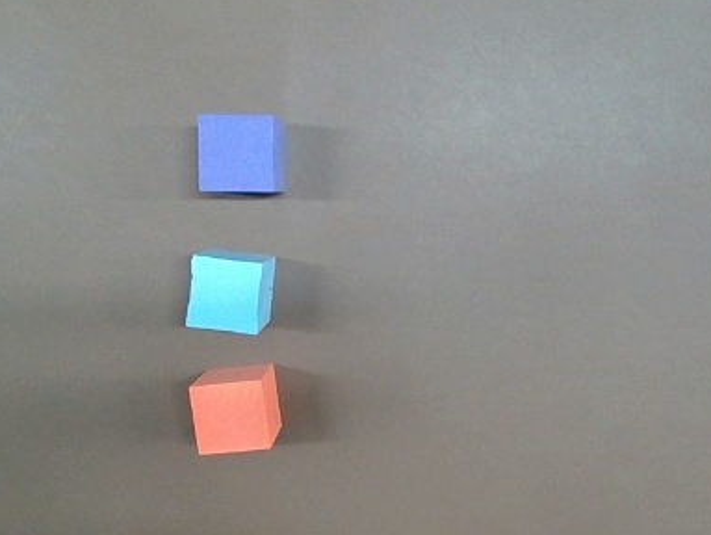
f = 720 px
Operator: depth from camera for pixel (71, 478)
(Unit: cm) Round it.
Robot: About 68 centimetres
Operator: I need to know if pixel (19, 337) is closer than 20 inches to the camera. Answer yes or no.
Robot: No
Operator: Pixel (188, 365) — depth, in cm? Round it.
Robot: About 66 centimetres
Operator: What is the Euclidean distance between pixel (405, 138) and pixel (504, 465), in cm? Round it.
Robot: About 31 centimetres
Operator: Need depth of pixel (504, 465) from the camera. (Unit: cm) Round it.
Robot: About 65 centimetres
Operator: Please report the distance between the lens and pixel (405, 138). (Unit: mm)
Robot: About 620 millimetres
